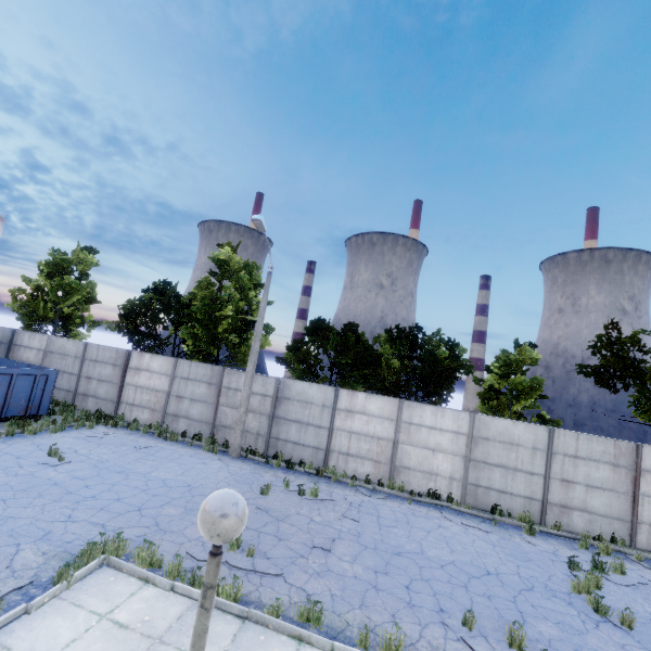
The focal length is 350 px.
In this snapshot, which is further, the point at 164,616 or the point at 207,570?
the point at 164,616

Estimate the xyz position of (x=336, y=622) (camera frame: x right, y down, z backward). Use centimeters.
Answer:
(20, 536, -629)

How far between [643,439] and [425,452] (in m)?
81.8

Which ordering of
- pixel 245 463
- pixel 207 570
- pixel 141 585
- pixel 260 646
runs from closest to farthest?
pixel 207 570
pixel 260 646
pixel 141 585
pixel 245 463

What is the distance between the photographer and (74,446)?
42.5 feet

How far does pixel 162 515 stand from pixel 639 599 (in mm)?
12495

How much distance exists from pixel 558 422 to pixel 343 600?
15862 mm

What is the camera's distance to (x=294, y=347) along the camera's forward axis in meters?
18.5

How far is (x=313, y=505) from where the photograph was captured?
37.5 feet

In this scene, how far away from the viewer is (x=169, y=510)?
366 inches

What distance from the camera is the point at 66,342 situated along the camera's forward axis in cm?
1957

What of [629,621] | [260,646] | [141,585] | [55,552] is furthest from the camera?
[629,621]

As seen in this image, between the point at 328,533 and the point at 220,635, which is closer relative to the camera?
the point at 220,635

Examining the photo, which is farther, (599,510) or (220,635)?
(599,510)

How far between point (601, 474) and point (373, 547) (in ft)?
32.8

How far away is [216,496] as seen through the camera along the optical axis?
2.23 meters

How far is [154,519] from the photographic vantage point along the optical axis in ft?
28.6

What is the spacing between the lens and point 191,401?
17503mm

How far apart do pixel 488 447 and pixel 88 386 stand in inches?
800

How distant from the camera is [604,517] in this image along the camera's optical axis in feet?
43.4

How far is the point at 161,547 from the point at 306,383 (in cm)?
951

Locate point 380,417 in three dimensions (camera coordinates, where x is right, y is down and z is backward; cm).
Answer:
(241, 410, -1549)

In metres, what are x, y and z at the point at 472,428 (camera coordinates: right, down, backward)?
(6.09, 4.30, -14.61)
